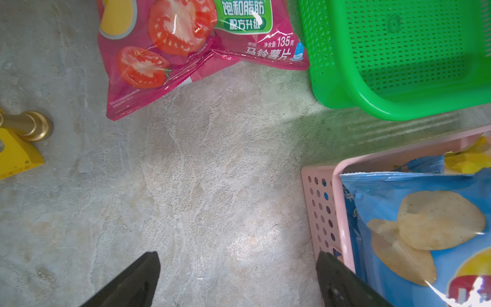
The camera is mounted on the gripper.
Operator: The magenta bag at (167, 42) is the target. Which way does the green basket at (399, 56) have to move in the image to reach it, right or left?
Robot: left
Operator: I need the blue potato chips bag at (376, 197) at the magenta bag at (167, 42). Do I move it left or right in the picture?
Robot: left
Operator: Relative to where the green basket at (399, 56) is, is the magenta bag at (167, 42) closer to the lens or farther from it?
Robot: closer
